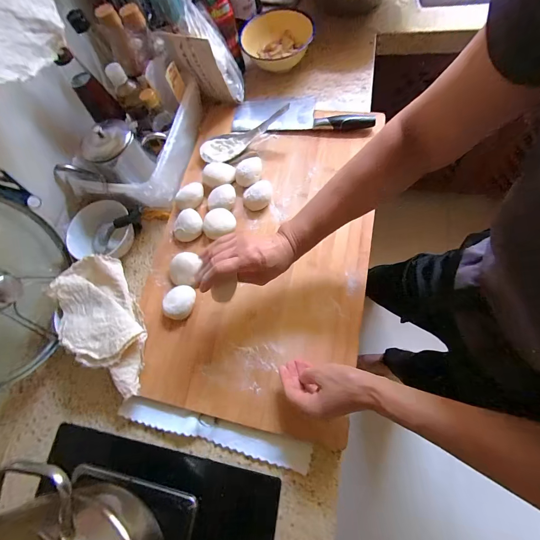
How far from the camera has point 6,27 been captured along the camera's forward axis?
323 mm

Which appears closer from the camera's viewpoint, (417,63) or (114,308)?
(114,308)

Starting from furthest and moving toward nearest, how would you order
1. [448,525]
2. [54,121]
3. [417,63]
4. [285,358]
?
[448,525] → [417,63] → [54,121] → [285,358]

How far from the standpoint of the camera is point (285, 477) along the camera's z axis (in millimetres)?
434

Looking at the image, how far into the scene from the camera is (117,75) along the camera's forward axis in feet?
1.76

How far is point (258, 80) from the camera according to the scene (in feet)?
2.33

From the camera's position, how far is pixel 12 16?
0.33 metres

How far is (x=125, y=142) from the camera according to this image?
0.54 metres

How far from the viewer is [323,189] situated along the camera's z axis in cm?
40.0

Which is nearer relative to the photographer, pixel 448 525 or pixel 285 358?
pixel 285 358

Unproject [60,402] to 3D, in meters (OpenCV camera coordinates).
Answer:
(-0.386, 0.245, 0.521)

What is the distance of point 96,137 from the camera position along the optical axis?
51.2cm

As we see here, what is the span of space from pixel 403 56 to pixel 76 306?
0.92 m

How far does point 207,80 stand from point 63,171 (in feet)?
1.13

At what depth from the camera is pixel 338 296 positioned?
49.6 centimetres

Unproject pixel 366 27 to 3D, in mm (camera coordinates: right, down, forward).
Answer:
(237, -591, 692)

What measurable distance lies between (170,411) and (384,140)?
524mm

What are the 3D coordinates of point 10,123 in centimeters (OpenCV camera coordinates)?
(-54.7, -30.7, 59.6)

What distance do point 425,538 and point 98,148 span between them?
248.7cm

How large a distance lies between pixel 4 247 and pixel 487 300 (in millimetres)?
784

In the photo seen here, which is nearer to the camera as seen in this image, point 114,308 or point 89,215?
point 114,308

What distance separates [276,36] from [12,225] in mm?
707

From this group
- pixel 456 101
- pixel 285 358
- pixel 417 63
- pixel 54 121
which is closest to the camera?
pixel 456 101
